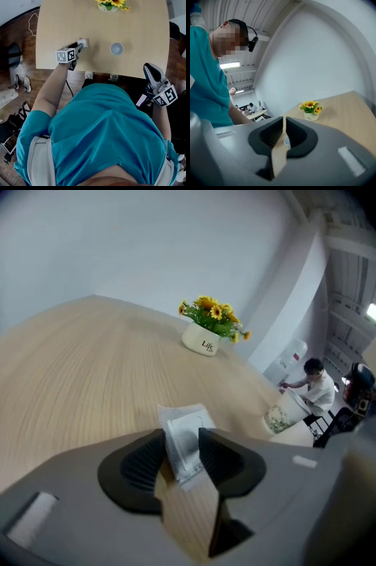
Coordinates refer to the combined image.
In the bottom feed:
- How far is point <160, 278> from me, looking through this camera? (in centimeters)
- 52.1 cm.
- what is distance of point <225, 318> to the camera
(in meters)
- Estimated at 0.284 m.
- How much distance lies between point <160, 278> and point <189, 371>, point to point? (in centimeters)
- My estimate is 67.7 cm.
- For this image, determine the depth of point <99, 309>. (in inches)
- Point <99, 309> sits about 11.3 in away.
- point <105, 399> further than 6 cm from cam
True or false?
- True
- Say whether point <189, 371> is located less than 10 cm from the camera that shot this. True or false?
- False
